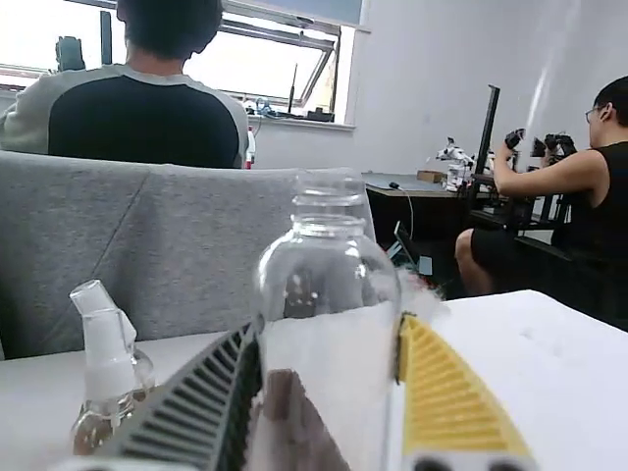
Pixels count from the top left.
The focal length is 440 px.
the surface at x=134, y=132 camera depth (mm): 791
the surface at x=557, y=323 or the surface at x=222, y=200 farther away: surface at x=557, y=323
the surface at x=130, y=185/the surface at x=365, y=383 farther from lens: surface at x=130, y=185
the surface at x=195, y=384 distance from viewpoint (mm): 98
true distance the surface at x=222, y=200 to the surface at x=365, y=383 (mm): 438
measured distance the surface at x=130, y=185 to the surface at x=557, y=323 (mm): 593
